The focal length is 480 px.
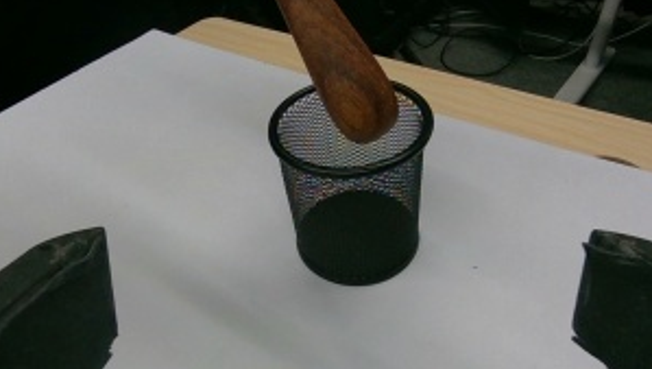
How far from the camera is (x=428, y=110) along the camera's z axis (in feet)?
0.863

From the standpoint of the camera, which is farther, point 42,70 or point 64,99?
point 42,70

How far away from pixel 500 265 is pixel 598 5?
5.950 feet

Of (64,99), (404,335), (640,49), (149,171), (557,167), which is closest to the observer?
(404,335)

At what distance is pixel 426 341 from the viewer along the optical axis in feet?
0.871

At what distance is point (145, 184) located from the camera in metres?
0.390

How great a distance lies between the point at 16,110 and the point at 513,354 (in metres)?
0.531

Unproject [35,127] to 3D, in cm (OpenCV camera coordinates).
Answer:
(-29.6, -5.8, 47.0)

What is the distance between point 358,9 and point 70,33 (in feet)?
3.633

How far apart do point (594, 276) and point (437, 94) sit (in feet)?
1.377

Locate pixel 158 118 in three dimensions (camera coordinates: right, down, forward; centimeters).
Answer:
(-16.5, -6.4, 46.1)

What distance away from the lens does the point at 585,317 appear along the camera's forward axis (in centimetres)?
8.6

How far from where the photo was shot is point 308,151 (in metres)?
0.290

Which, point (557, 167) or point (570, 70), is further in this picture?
point (570, 70)

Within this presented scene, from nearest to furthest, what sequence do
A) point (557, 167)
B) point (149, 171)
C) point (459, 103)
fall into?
1. point (557, 167)
2. point (149, 171)
3. point (459, 103)

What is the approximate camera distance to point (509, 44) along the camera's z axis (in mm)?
1767

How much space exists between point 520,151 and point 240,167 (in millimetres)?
222

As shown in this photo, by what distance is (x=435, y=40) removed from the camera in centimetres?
184.9

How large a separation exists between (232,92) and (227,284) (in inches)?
9.49

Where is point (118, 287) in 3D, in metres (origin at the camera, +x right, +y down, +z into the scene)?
(-0.141, 0.070, 0.312)

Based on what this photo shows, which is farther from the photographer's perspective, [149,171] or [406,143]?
[149,171]

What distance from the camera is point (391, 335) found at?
0.270 metres

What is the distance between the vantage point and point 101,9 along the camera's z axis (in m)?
0.837
